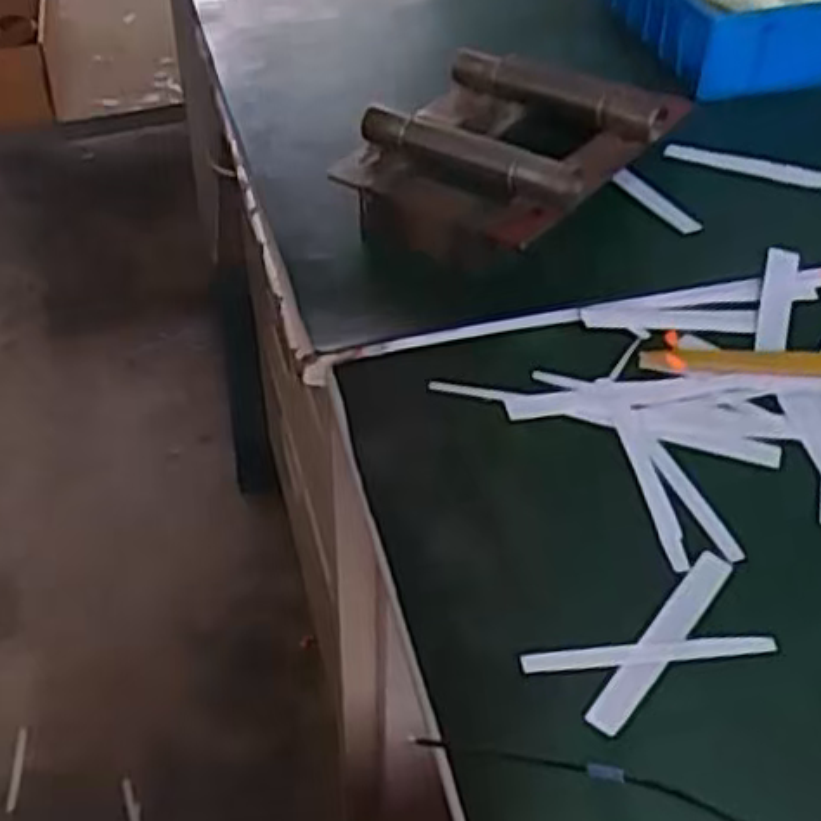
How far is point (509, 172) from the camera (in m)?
0.603
